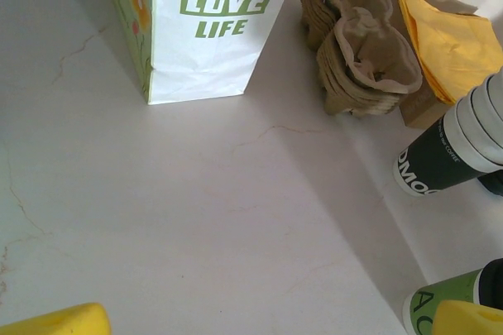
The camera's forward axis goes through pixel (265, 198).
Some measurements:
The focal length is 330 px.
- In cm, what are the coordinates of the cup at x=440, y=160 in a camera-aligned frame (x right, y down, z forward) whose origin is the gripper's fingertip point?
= (18.9, -7.5, 25.8)
